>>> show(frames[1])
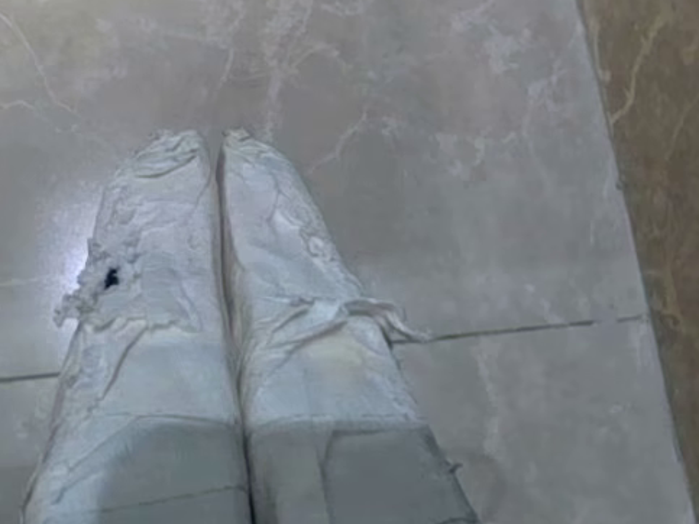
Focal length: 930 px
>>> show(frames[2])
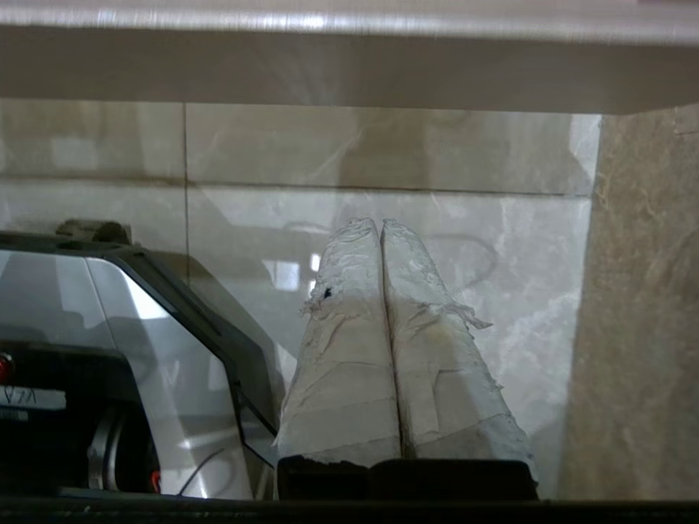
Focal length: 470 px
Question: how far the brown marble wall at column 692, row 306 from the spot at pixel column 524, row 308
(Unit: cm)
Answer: Approximately 22.7 cm.

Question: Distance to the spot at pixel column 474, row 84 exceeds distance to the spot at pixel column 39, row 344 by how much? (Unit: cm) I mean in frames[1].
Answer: Approximately 9.6 cm.

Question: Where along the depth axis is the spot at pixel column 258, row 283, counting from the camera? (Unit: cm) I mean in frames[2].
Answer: Approximately 66.5 cm.

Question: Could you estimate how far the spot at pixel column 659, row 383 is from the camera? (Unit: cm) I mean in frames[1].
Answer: Approximately 71.0 cm.

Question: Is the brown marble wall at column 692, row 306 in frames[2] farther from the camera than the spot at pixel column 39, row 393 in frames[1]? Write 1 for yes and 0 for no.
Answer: 0

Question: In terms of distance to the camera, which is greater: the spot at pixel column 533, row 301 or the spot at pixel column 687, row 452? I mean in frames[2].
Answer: The spot at pixel column 533, row 301.

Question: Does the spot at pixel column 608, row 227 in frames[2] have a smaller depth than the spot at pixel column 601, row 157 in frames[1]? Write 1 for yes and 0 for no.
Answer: 1

